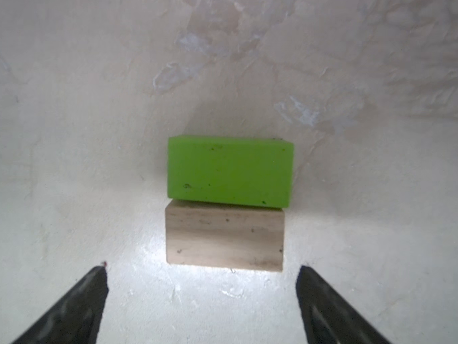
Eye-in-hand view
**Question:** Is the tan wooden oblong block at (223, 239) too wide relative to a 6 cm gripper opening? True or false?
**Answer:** false

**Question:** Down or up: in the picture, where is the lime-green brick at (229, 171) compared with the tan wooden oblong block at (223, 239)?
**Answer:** up

